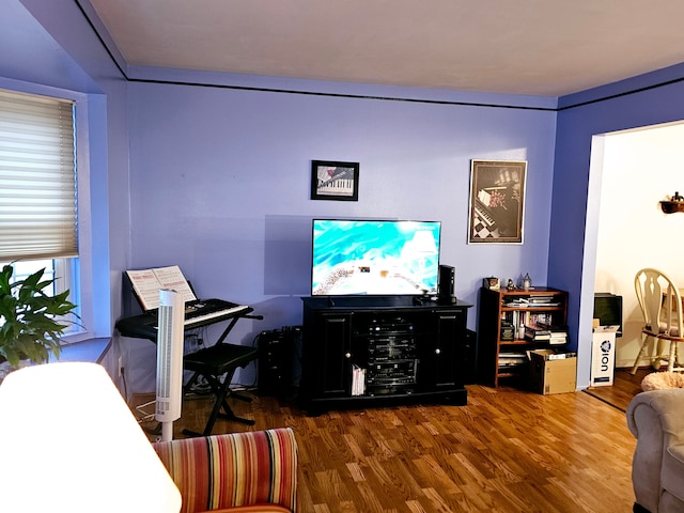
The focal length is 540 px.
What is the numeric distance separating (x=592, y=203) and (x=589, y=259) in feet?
1.51

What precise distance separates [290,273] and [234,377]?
94 cm

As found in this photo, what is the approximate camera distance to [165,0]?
269 cm

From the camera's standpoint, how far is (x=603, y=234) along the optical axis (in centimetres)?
508

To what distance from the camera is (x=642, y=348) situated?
4926mm

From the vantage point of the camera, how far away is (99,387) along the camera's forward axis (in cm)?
95

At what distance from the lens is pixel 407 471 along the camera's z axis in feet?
10.0

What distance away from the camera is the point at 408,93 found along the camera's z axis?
447cm

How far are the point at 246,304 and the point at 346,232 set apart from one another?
39.8 inches

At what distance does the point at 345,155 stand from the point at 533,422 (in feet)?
8.05

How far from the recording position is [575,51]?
11.0ft

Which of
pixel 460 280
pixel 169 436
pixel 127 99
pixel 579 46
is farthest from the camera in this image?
pixel 460 280

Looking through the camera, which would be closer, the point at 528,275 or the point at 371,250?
the point at 371,250

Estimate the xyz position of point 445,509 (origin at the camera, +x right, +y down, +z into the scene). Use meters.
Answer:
(0.51, 1.24, 2.67)

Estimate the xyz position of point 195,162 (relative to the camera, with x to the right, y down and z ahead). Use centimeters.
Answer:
(-112, -71, 414)

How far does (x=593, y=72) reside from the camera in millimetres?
3857

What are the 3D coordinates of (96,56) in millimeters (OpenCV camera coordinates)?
(-1318, -1077, 2924)

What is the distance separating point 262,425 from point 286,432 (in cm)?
187

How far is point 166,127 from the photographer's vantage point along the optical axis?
4059 mm

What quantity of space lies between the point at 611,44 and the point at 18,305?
11.0ft

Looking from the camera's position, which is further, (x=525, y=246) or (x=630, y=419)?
(x=525, y=246)

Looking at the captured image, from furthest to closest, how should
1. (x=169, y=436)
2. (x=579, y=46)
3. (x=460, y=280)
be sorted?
(x=460, y=280) > (x=579, y=46) > (x=169, y=436)

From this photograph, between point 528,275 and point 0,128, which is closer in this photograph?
point 0,128
